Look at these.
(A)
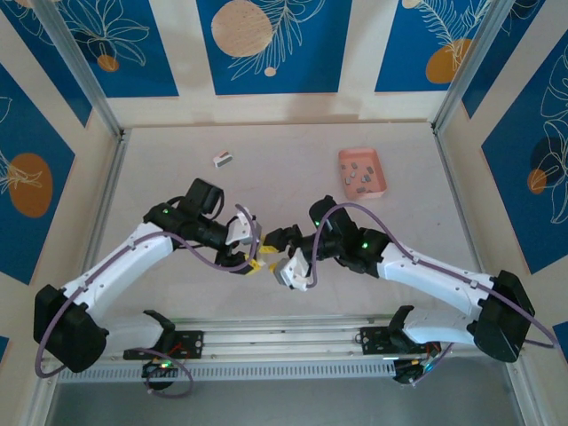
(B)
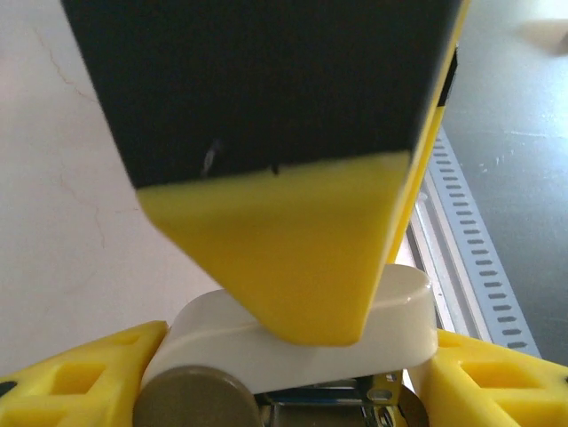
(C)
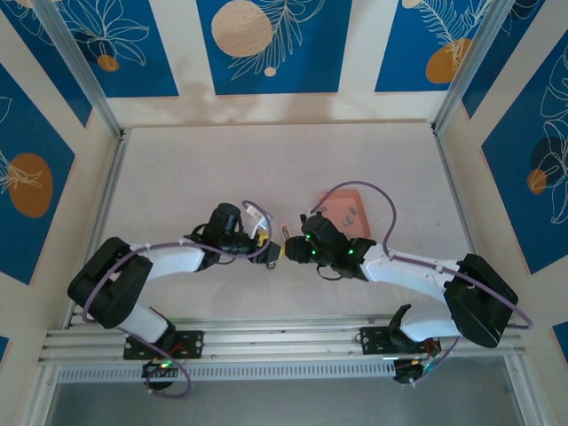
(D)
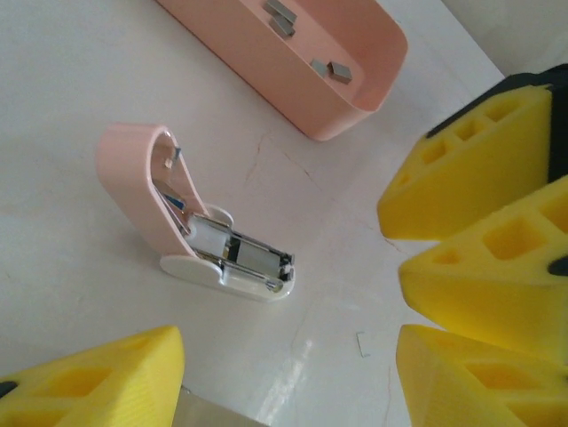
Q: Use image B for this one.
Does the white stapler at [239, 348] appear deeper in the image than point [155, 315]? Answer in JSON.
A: {"estimate": false}
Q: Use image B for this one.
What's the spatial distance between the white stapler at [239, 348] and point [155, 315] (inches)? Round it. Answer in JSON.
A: {"estimate_in": 9}
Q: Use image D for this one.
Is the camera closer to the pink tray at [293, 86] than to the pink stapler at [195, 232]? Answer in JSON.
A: {"estimate": false}
